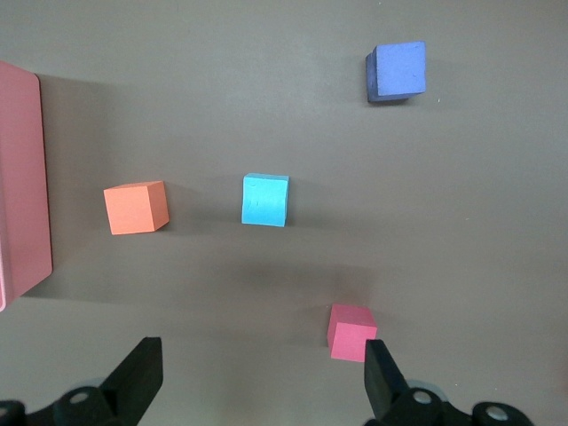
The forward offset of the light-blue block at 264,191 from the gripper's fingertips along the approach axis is 28.7 cm.
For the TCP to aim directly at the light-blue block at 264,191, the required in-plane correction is 1.8 cm left and 7.0 cm up.
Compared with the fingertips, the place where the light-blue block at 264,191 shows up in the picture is higher.
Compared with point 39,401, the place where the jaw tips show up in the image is higher.
